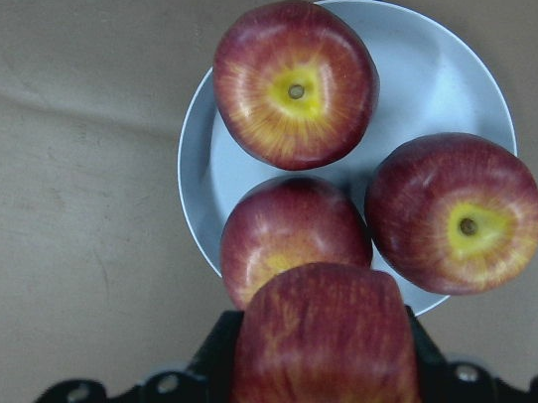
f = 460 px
### Planning a pinch grasp: is the apple at pixel (295, 75) narrower than the 100 millimetres finger gap?
yes

### What's farther from the viewpoint: the plate or the apple at pixel (295, 75)?
plate

### how far is the plate at pixel (439, 87) from the apple at pixel (295, 75) in real life
I need it in mm.
103

